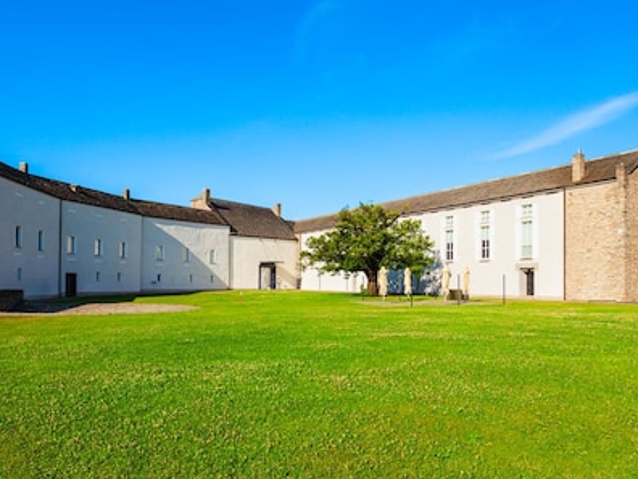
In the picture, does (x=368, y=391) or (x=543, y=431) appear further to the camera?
(x=368, y=391)

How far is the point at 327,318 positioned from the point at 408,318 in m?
3.25

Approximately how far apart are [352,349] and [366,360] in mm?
1525

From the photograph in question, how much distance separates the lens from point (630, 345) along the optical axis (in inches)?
469

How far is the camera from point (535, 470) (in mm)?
4671

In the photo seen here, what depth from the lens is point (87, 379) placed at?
761 cm

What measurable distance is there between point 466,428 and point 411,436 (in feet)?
2.48

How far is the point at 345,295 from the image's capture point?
144 ft

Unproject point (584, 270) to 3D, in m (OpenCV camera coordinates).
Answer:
(20.17, 2.50, 38.15)

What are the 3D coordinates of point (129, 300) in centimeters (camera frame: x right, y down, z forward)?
(-1319, 430, 3214)

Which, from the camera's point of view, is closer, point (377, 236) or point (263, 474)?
point (263, 474)

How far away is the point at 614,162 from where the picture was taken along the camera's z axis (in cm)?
3962

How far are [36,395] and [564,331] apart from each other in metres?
14.4

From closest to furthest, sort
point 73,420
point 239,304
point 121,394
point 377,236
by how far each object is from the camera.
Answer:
point 73,420 → point 121,394 → point 239,304 → point 377,236

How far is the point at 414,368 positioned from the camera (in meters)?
8.89

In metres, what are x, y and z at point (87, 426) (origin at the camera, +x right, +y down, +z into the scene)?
(-2.78, 2.25, 5.40)

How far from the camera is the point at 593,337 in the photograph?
13.5 meters

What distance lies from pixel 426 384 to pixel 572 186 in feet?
121

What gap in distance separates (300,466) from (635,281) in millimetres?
40117

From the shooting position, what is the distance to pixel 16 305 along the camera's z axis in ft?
80.6

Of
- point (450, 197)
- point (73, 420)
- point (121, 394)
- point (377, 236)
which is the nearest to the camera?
point (73, 420)

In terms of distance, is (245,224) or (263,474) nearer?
(263,474)

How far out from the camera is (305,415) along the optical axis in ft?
19.6
